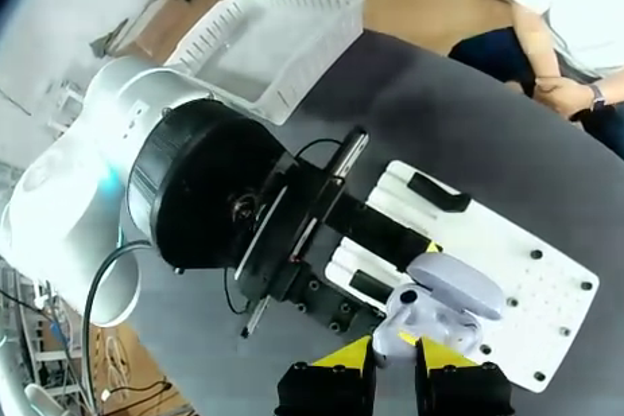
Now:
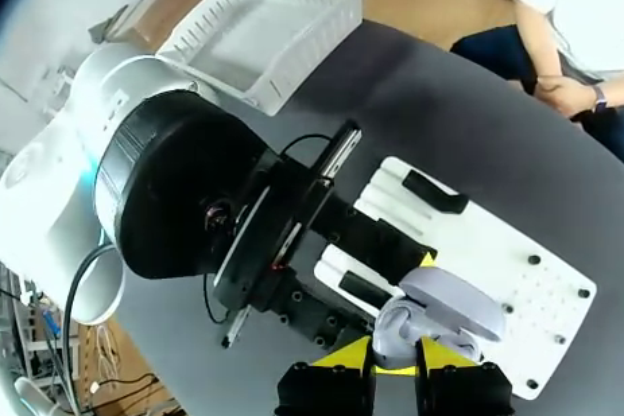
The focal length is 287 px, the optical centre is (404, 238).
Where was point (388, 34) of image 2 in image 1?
[389, 42]
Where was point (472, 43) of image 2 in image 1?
[470, 48]
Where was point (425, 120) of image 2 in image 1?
[427, 124]
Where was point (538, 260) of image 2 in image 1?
[540, 255]
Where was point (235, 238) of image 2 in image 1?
[255, 234]
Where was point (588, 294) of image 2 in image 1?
[590, 286]
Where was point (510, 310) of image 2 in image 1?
[514, 303]
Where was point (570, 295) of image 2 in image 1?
[573, 288]
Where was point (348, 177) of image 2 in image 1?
[357, 178]
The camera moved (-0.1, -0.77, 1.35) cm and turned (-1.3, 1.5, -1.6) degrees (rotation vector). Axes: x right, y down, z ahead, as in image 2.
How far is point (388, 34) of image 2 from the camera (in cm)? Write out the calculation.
In image 1: (389, 42)
Lens distortion: too large to triangulate
Estimated depth ~ 35.0 cm
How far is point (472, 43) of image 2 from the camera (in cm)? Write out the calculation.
In image 1: (470, 48)
Lens distortion: too large to triangulate
Estimated depth ~ 65.5 cm
